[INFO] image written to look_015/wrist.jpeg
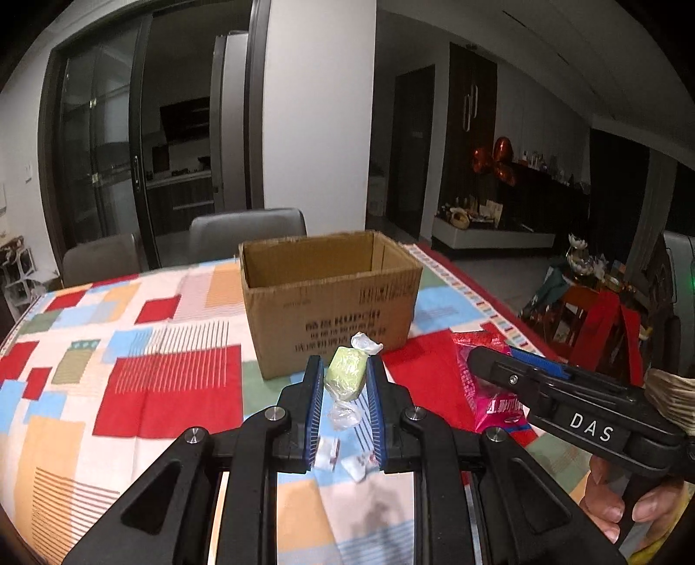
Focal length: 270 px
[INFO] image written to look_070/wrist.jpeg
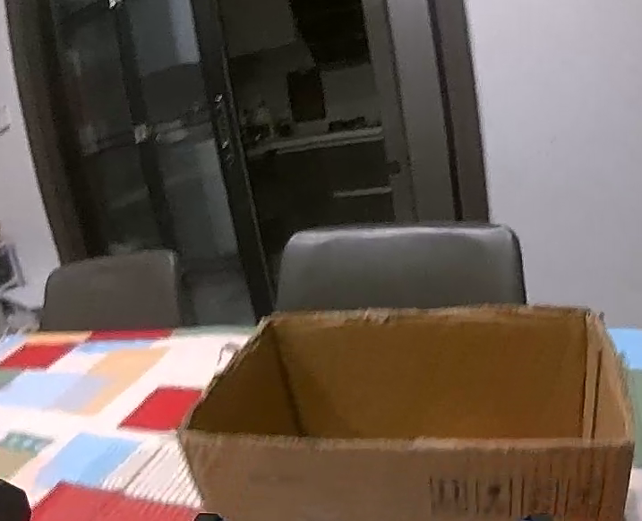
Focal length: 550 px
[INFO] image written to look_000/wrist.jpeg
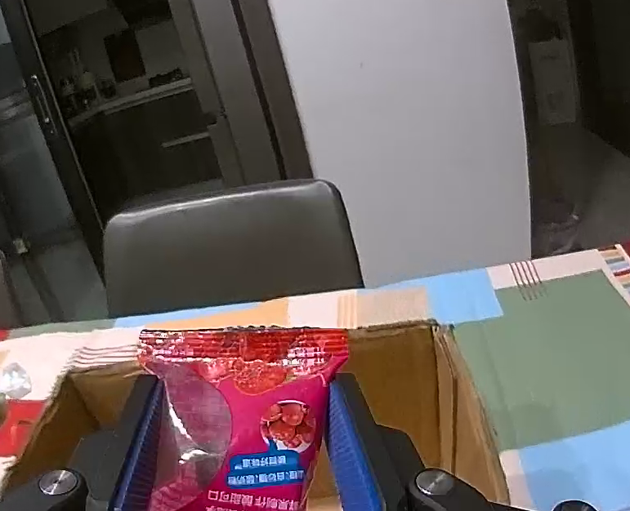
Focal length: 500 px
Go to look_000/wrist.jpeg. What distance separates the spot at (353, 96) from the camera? ~1237 millimetres
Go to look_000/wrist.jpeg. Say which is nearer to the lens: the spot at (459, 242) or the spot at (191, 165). The spot at (459, 242)
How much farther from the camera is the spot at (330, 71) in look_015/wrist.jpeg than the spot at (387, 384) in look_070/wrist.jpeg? 645 millimetres
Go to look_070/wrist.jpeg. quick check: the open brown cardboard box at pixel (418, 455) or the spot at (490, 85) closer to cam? The open brown cardboard box at pixel (418, 455)
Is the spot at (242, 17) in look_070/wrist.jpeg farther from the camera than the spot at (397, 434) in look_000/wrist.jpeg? Yes
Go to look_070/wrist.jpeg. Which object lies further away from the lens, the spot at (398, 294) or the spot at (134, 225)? The spot at (134, 225)
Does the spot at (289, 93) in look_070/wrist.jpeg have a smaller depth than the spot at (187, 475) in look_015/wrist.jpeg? No
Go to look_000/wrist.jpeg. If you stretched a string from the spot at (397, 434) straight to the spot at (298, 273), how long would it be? ~554 millimetres
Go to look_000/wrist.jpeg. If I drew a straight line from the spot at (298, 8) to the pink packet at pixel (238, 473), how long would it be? ~1216 millimetres
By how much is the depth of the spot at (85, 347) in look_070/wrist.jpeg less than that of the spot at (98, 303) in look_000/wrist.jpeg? 865 millimetres
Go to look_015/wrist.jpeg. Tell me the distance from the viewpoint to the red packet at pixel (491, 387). ~139 millimetres
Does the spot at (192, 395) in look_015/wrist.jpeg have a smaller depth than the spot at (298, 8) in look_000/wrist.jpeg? Yes
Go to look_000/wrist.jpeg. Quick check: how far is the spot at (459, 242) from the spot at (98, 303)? ~1289 millimetres
